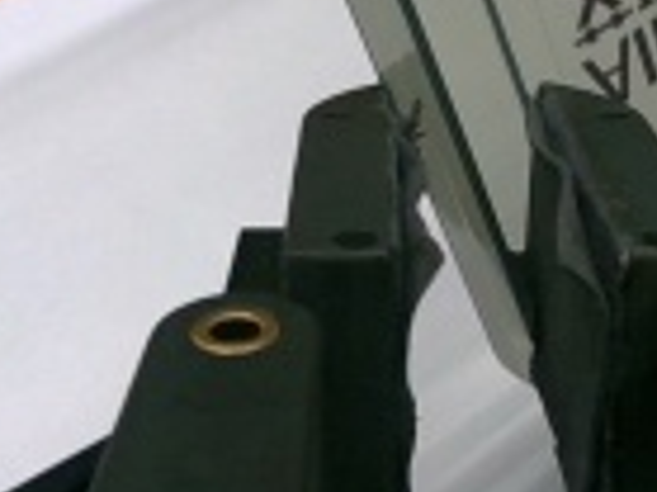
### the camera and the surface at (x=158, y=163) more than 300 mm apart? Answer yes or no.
no

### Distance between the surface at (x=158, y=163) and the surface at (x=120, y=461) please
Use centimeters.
12.9 cm

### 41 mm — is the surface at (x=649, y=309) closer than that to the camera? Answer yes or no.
no

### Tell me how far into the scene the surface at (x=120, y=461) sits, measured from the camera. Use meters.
0.064 m

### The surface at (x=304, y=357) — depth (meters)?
0.073 m

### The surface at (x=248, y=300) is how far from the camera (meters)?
0.078 m

